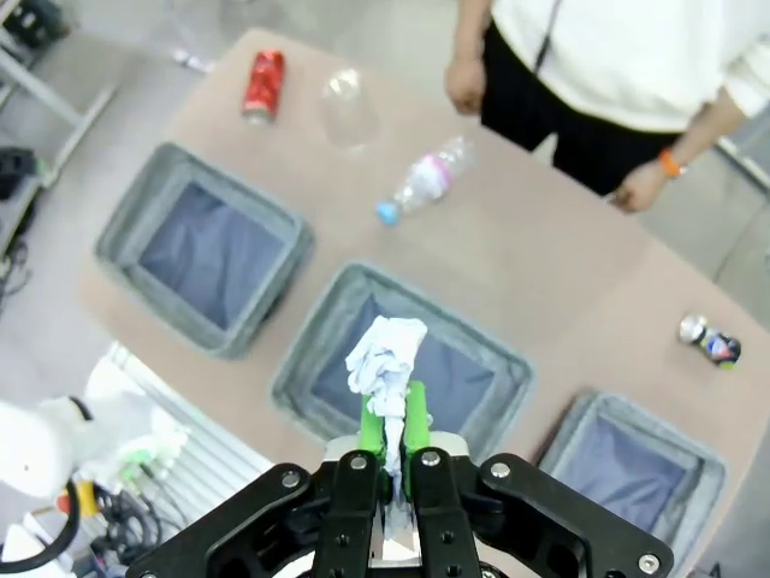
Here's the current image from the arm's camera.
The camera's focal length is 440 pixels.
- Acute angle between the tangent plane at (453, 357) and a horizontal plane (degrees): 3 degrees
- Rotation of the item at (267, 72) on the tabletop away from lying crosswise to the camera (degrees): 85 degrees
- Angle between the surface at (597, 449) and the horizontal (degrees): 1 degree
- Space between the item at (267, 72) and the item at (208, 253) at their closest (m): 0.094m
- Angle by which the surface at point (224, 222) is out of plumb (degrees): 88 degrees
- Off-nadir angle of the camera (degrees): 10 degrees
